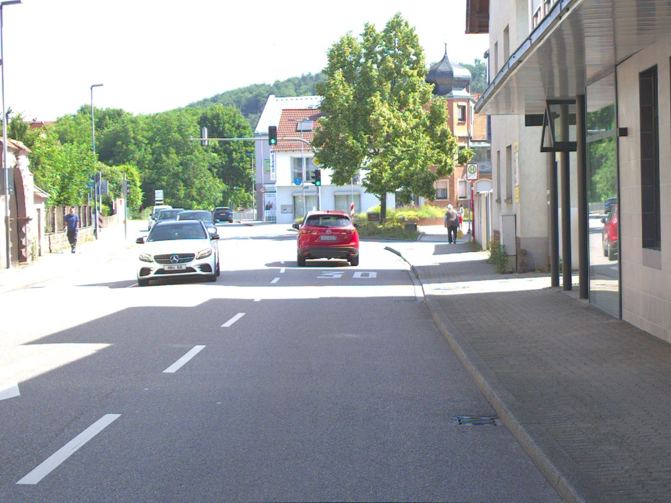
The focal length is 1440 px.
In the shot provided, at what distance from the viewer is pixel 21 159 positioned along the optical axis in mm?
47583

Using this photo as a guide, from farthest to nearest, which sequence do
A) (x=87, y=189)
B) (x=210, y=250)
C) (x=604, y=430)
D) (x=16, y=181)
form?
(x=87, y=189), (x=16, y=181), (x=210, y=250), (x=604, y=430)

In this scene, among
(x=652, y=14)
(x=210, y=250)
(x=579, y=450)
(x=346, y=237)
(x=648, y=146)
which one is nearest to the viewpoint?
(x=579, y=450)

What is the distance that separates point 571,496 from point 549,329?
9.81 m

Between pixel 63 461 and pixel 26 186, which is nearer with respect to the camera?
pixel 63 461

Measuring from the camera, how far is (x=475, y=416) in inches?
438

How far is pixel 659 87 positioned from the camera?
16.7 m

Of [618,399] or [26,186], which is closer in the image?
[618,399]

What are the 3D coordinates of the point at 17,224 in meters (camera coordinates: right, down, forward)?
(-10.32, -0.89, 46.83)

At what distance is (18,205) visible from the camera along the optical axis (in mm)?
46870

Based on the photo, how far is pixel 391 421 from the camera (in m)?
10.7

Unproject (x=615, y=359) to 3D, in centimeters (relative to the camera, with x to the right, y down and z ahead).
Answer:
(271, 104, 1388)

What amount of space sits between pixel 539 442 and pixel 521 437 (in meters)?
0.72

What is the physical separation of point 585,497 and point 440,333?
1169cm

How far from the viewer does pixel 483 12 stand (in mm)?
41911

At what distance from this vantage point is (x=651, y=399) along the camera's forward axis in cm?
1091

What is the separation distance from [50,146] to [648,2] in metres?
48.2

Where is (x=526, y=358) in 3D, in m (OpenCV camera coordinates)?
(1.95, 1.08, 14.59)

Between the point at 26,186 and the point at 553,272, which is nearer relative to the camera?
the point at 553,272

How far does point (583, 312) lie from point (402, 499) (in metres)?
12.3

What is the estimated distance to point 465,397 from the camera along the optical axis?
12.3 m

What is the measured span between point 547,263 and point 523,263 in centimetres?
163

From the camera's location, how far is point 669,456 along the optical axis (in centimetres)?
849
